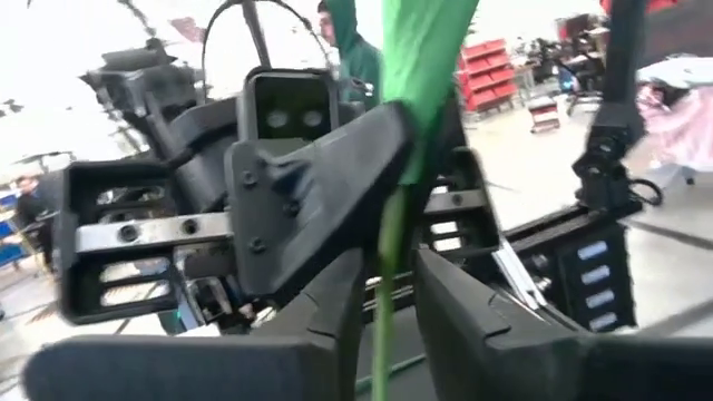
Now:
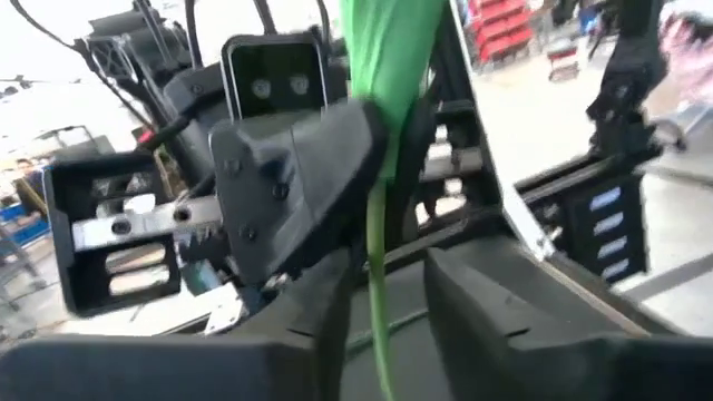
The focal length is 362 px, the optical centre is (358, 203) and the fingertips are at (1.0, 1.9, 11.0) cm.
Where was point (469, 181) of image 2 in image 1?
[468, 221]
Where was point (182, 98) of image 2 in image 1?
[189, 131]
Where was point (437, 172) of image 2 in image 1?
[439, 207]
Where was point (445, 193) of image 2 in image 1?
[442, 235]
